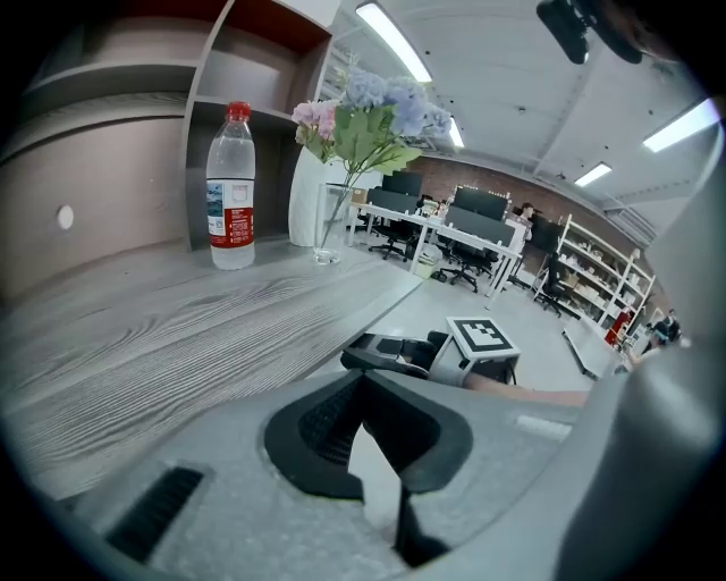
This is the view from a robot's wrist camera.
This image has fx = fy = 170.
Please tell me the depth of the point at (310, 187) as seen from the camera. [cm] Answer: Estimated at 29.2 cm.
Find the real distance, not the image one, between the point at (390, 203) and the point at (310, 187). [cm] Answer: That's roughly 230.5 cm.
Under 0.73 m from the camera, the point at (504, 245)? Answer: Nope.
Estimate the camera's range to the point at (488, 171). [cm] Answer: It's about 337.9 cm away.
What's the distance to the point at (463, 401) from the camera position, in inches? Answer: Close to 2.4 in.
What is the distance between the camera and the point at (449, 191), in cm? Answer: About 409.5 cm.
